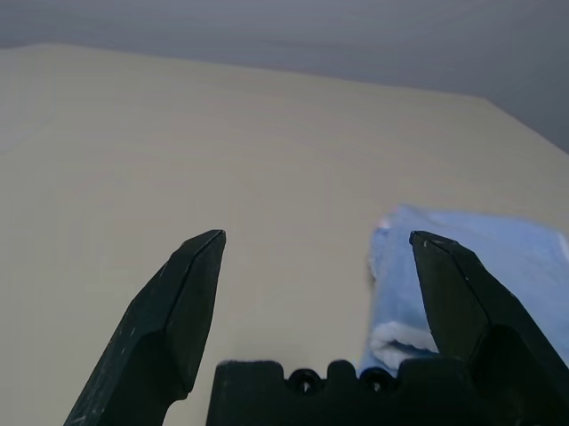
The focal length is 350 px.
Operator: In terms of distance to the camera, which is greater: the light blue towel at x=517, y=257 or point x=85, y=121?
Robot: Point x=85, y=121
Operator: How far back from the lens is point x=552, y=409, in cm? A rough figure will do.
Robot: About 6 centimetres
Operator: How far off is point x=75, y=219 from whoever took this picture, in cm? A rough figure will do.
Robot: About 29 centimetres
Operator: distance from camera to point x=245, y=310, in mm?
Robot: About 226 millimetres
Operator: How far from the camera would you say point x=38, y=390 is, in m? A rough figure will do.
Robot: About 0.17 metres
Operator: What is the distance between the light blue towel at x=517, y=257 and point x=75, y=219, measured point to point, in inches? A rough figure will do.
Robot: About 14 inches
